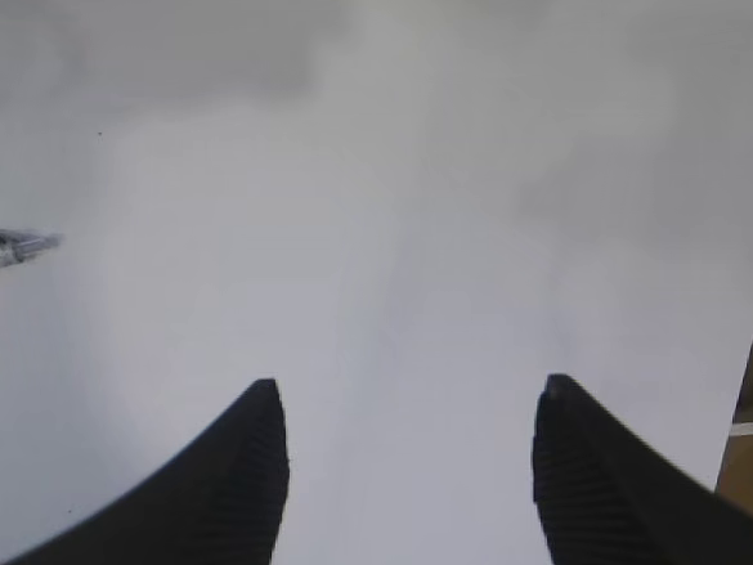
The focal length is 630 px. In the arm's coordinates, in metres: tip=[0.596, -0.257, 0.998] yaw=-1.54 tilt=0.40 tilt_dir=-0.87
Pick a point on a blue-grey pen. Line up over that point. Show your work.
Blue-grey pen: pixel (21, 247)
Spot straight below the gripper: (269, 240)
Error right in the image: about -0.105 m
Error up in the image: about 0.003 m
Image right, in the arm's axes = (cos(yaw), sin(yaw)) = (cos(-1.54), sin(-1.54)) = (0.031, -1.000)
Image up, in the arm's axes = (-sin(yaw), cos(yaw)) = (1.000, 0.031)
Move = error right * image right + error up * image up = -0.105 * (0.031, -1.000) + 0.003 * (1.000, 0.031) = (0.000, 0.105) m
Goal = tip + move = (0.596, -0.257) + (0.000, 0.105) = (0.596, -0.152) m
Distance to move = sqrt(0.000^2 + 0.105^2) = 0.105 m
Lined up to begin with (within 0.02 m)? 0.105 >= 0.02, so no
